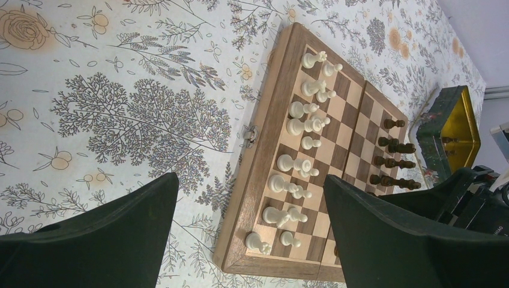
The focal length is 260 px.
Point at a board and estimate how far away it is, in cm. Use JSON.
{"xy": [310, 261], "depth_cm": 32.2}
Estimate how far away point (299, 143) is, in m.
0.306
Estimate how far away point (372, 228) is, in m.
0.089
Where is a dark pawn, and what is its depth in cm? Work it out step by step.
Pixel: (389, 123)
Endpoints: (384, 123), (404, 123)
Size in the image = 404 − 384 = 20 px
Physical size ≈ 2.9 cm
Distance = focal length × physical size ÷ size in the image = 260 × 2.9 ÷ 20 = 37.7 cm
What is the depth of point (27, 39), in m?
0.185
